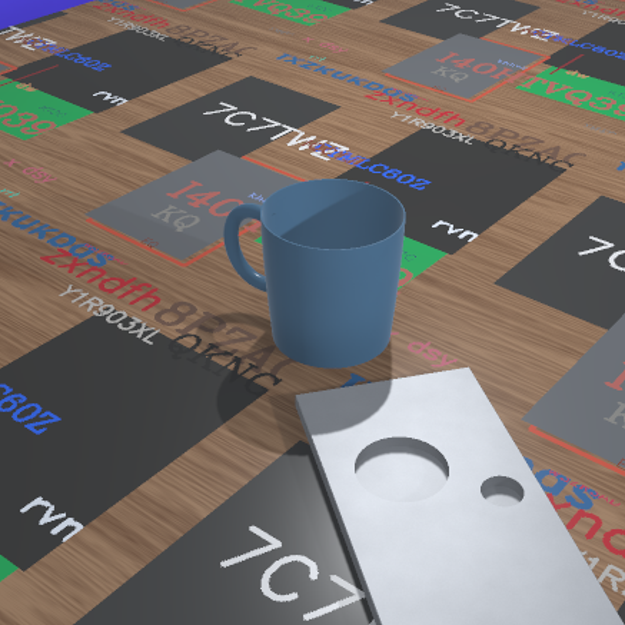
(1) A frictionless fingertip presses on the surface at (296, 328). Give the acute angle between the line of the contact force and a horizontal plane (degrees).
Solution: 5
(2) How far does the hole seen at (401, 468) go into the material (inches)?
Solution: 0.3
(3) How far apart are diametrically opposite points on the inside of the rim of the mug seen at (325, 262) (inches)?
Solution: 3.5
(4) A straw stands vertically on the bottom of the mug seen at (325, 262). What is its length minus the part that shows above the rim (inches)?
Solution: 3.4
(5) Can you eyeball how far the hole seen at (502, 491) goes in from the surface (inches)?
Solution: 0.3
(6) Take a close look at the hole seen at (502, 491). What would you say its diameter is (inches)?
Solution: 0.9
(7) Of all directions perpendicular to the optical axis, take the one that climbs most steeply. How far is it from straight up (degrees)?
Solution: 35
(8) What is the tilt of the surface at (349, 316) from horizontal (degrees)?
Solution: 86
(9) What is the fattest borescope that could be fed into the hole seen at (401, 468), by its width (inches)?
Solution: 2.1
